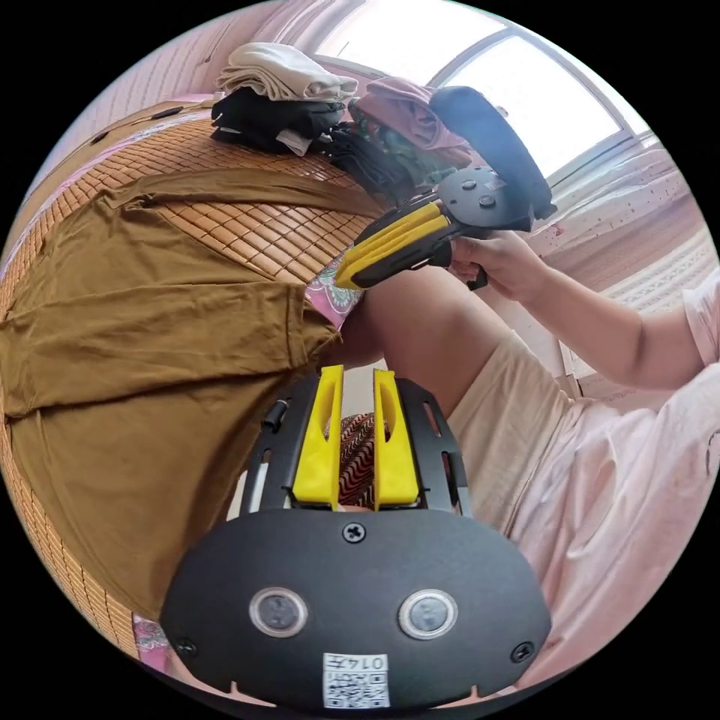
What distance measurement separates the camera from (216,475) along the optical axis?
0.179 m

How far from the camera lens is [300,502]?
0.060 meters

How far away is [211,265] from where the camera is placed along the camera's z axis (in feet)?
0.721

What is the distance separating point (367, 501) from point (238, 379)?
0.932 feet

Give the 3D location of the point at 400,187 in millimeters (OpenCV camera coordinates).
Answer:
(102, -484, 442)

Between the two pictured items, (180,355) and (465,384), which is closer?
(180,355)

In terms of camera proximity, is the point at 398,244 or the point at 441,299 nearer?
the point at 398,244

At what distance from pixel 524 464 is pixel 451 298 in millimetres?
251

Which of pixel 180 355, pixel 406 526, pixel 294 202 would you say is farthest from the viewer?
pixel 294 202

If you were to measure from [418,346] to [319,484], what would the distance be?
280mm

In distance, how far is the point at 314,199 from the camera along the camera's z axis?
0.353 meters

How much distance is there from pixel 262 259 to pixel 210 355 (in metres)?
0.161

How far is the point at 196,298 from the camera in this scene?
197 mm

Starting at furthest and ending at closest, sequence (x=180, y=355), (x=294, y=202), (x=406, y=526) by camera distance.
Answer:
1. (x=294, y=202)
2. (x=180, y=355)
3. (x=406, y=526)

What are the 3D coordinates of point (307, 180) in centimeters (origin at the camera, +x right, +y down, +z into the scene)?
(-12.9, -43.4, 36.5)

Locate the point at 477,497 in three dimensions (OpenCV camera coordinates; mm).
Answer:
(125, 142, 184)

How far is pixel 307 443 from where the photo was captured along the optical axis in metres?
0.076

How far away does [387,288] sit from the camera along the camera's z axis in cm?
36.4

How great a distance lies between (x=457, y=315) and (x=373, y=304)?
0.505 feet

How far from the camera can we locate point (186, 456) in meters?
0.156

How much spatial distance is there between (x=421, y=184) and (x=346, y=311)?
1.500 ft

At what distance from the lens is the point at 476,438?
0.218 metres

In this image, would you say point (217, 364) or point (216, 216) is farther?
point (216, 216)
